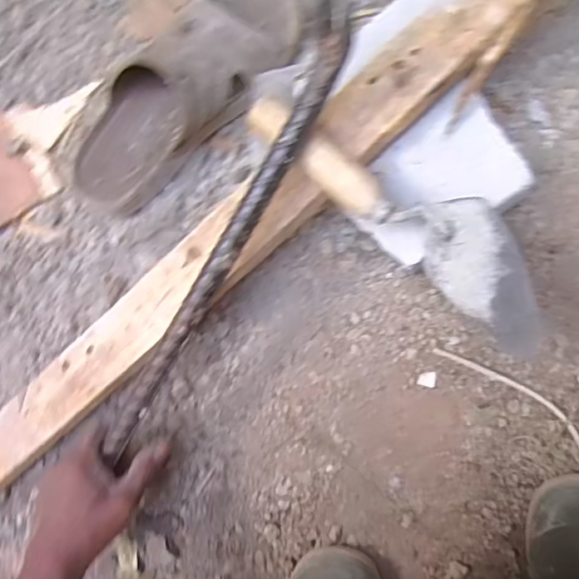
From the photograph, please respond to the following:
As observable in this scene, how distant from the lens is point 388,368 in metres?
0.512

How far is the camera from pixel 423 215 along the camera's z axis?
414 millimetres

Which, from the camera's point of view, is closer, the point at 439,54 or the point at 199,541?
the point at 439,54

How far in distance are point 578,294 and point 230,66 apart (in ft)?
1.271

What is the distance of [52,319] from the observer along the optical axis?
583 millimetres

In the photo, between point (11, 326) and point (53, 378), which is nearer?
point (53, 378)

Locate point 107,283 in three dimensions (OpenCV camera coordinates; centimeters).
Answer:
(-19.5, -0.6, 56.8)

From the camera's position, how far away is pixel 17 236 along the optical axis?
58.2cm

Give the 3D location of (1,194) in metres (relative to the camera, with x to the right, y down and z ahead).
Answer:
(-0.310, -0.102, 0.576)

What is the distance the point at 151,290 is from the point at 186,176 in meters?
0.140

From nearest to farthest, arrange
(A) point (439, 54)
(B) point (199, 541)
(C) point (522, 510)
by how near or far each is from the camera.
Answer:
(A) point (439, 54), (C) point (522, 510), (B) point (199, 541)

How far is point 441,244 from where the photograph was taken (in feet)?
1.385

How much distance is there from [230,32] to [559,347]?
1.386ft

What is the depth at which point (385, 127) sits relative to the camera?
0.430m

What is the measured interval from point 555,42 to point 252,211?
33.9 cm

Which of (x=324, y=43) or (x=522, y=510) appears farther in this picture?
(x=522, y=510)

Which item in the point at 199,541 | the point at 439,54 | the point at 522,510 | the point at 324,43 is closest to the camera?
the point at 324,43

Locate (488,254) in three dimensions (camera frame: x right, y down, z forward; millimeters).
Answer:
(146, -25, 387)

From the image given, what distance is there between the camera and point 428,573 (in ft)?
1.631

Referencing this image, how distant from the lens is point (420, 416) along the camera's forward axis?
1.643ft

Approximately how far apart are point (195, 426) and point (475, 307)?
1.010ft

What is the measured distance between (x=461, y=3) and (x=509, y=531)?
0.452 m

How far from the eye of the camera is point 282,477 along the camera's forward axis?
52.2 centimetres
